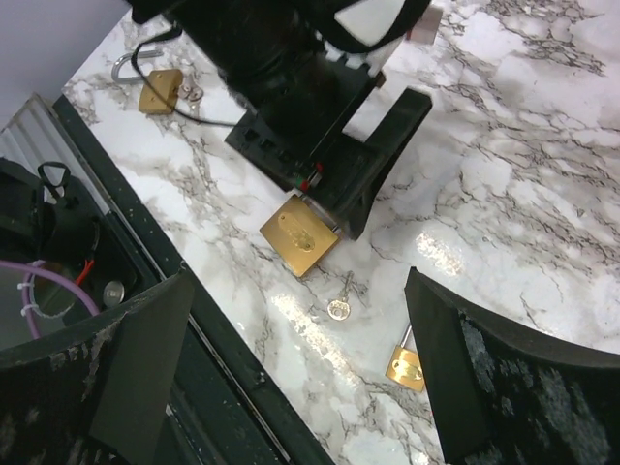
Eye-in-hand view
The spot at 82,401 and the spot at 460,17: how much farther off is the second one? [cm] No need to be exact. About 28 cm
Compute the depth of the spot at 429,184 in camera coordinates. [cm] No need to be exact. About 33 cm
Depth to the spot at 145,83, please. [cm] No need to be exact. About 47 cm
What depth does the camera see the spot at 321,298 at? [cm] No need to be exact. About 34 cm
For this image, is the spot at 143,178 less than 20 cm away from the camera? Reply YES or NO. NO
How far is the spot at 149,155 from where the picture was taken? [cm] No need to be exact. About 46 cm
